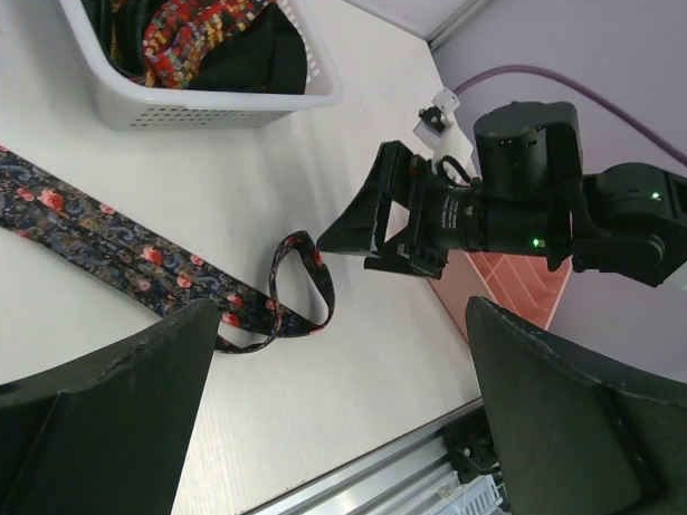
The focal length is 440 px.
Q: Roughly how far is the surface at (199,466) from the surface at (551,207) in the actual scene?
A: 33.9 cm
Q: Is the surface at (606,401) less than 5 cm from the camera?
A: No
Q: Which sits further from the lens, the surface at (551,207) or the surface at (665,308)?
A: The surface at (665,308)
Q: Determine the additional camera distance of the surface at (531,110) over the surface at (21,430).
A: 24.3 cm
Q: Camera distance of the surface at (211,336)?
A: 14.4 cm
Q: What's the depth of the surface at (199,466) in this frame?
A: 34.7 cm
